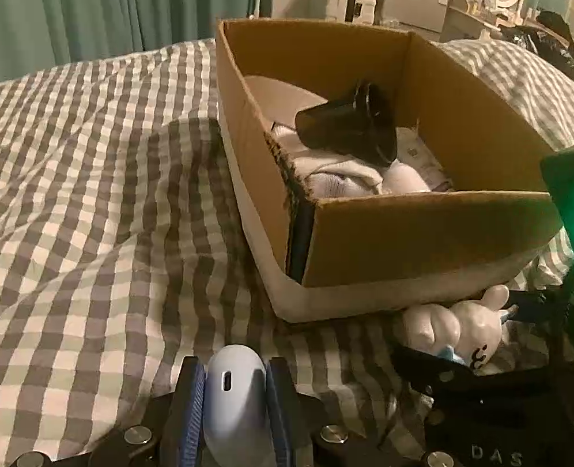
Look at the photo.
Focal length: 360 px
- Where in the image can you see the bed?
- [15, 206]
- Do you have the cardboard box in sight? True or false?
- true
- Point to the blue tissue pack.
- I can't find the blue tissue pack in this picture.
